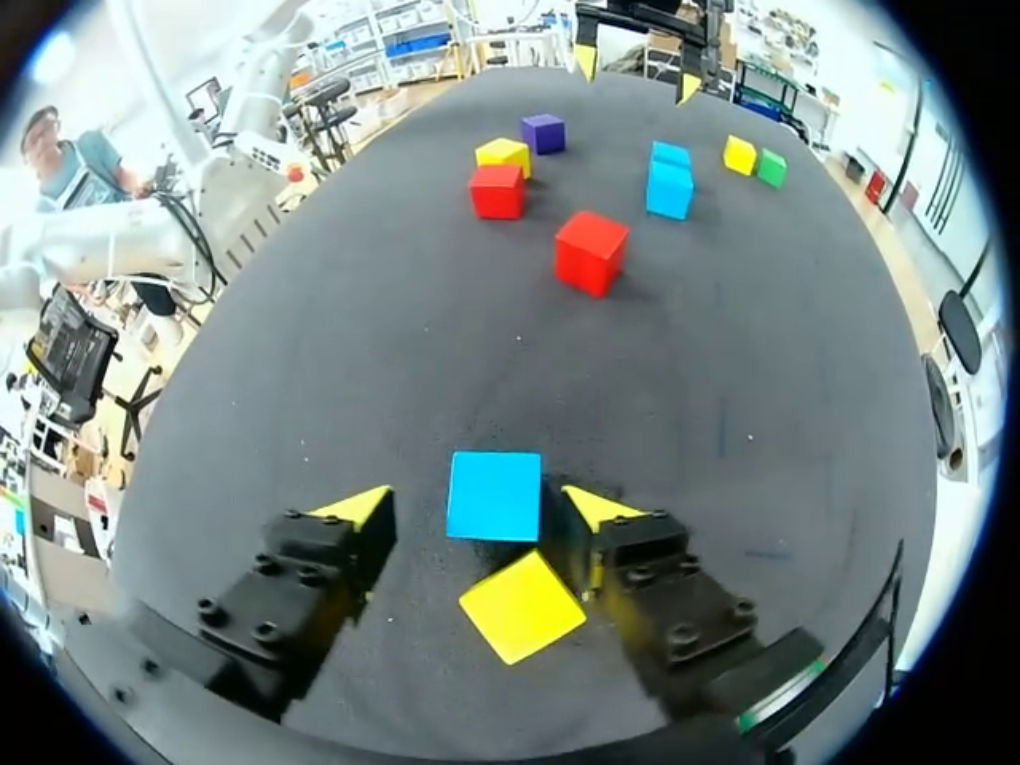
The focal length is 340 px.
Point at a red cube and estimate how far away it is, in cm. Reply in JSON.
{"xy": [593, 239], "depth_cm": 15.2}
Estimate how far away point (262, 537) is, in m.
0.130
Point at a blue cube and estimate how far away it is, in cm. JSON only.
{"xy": [494, 502], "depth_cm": 10.0}
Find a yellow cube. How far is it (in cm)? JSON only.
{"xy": [498, 152], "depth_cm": 21.2}
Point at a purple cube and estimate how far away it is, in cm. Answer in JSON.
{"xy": [544, 131], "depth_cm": 23.9}
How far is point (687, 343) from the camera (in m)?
0.151
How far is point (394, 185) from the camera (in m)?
0.263
